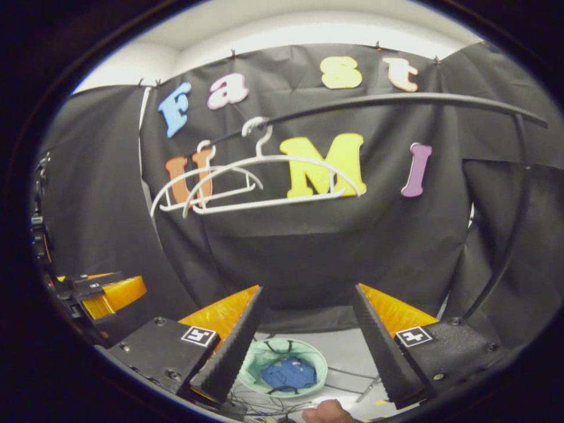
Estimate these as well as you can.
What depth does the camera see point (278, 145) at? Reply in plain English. 707 mm from the camera.
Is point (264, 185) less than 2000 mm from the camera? yes
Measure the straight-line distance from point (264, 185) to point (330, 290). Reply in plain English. Estimated: 742 mm.
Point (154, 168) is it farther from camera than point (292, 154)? yes
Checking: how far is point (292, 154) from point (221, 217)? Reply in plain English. 467 mm or so.
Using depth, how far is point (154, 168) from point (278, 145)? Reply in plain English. Roughly 706 mm in a straight line.
